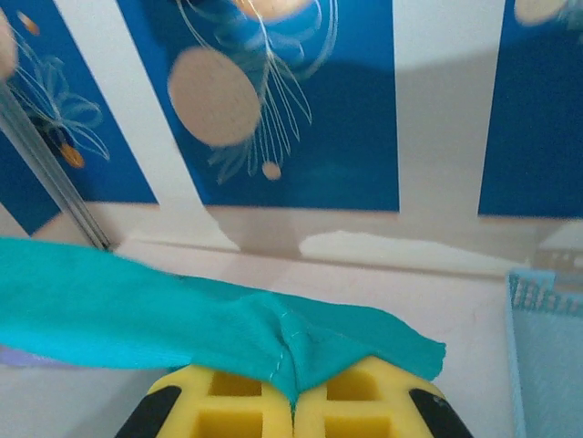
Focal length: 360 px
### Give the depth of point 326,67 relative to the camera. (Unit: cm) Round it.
52 cm.

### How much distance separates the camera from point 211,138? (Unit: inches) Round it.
26 in.

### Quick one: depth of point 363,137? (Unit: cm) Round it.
56 cm.

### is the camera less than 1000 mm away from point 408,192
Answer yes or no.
Yes.

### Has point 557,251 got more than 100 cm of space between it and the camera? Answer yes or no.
No.

